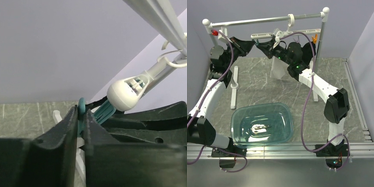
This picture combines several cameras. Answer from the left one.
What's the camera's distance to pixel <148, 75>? 0.270 metres.
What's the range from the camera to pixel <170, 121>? 0.183 metres.
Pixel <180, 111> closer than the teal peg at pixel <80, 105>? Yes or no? No.
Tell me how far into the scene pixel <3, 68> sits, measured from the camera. 0.474 metres.
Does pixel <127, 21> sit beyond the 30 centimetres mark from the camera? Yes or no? Yes.
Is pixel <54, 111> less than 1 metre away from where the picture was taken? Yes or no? Yes.
